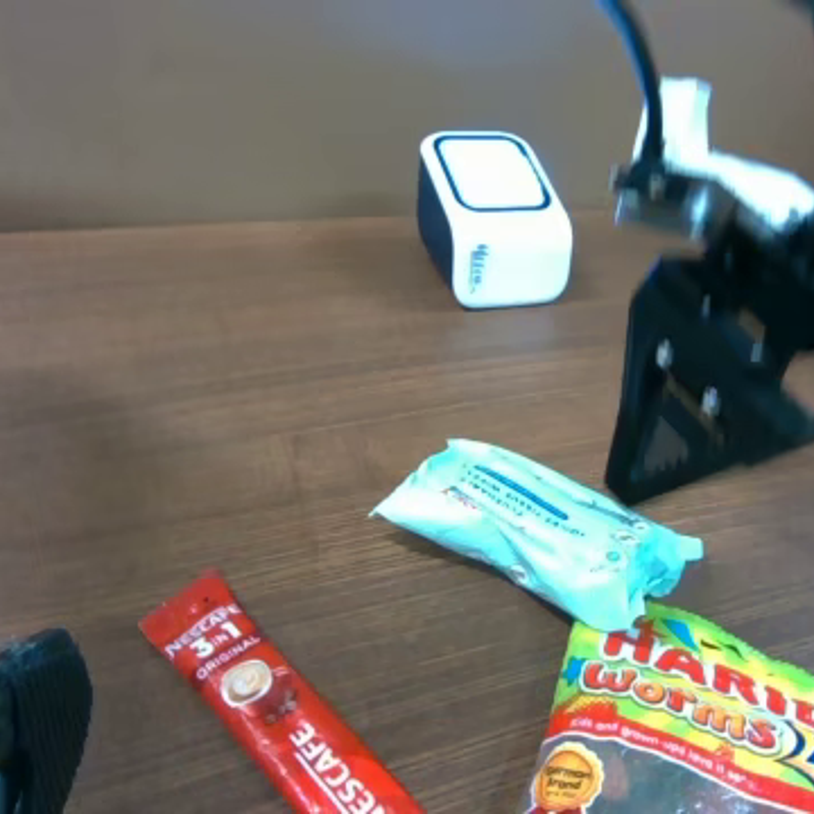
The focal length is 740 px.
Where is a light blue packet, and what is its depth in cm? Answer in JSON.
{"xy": [496, 507], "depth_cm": 32.2}
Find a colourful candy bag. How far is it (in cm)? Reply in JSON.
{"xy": [686, 733], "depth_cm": 24.0}
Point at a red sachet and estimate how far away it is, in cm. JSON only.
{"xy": [306, 747], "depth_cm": 24.2}
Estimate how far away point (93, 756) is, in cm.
24.2
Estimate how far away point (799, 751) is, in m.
0.238
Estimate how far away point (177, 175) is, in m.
0.563
